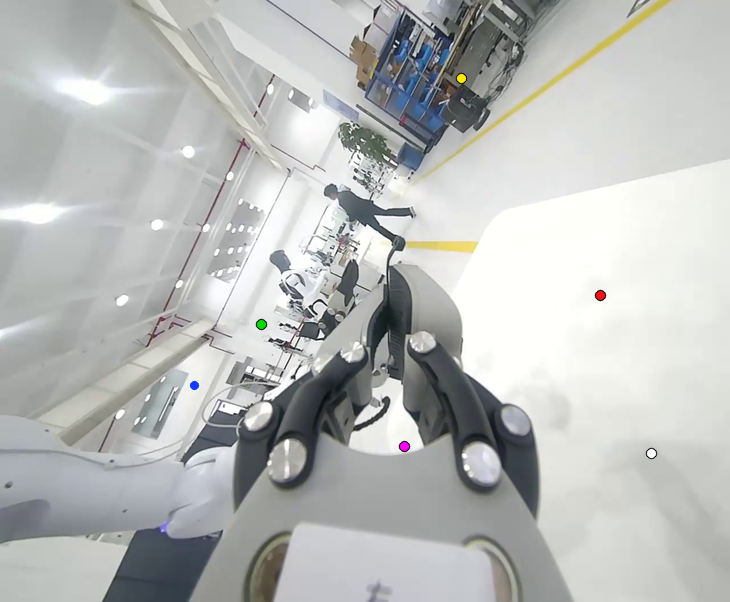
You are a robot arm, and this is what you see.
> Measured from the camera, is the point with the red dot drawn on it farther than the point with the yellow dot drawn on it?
No
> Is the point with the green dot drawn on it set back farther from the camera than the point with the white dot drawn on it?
Yes
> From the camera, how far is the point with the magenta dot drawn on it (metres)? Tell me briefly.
That's 0.50 m.
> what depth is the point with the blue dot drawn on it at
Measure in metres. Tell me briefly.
Looks like 6.41 m.
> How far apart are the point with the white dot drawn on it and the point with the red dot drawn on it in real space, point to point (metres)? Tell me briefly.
I get 0.16 m.
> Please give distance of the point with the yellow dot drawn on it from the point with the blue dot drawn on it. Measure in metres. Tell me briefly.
I get 8.47 m.
